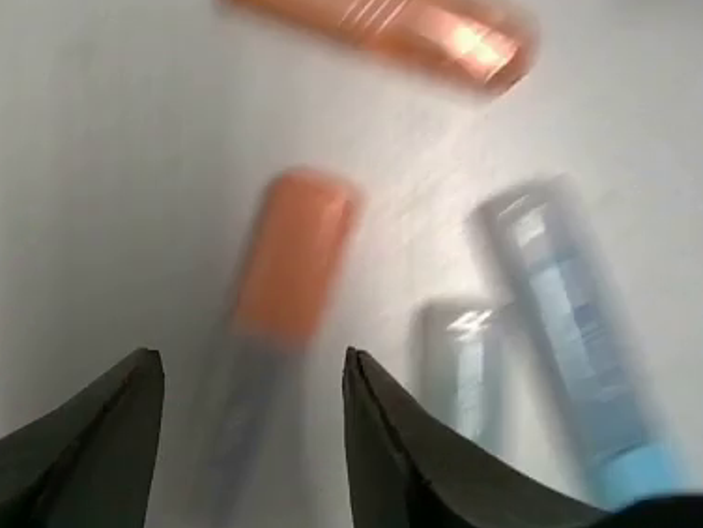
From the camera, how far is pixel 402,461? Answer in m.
That's 0.091 m.
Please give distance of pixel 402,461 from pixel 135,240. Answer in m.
They're about 0.130 m apart.
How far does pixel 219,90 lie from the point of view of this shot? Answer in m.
0.198 m, roughly.
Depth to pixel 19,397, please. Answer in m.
Somewhere near 0.198 m.
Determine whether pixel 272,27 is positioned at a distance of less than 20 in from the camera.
Yes.
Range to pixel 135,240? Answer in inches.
Maybe 7.8 in.
